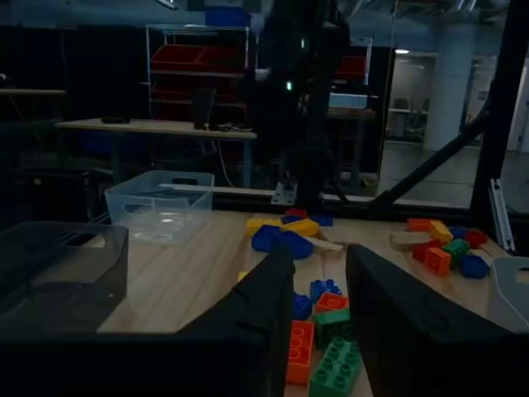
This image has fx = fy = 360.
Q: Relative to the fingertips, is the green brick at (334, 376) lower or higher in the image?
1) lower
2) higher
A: 1
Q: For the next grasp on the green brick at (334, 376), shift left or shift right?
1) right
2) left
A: 1
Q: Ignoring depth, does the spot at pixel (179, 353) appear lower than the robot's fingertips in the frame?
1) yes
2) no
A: 1
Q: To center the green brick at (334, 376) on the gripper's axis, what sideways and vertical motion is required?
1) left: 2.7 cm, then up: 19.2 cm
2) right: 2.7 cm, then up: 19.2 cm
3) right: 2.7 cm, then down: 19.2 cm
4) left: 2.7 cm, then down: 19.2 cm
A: 3
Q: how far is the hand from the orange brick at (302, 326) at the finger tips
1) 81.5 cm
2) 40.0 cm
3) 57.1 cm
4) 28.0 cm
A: 4
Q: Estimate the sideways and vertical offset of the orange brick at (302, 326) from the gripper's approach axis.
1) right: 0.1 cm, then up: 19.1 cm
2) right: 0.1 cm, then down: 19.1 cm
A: 2
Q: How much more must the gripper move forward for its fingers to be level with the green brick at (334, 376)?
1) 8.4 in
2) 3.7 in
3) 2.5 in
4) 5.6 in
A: 4
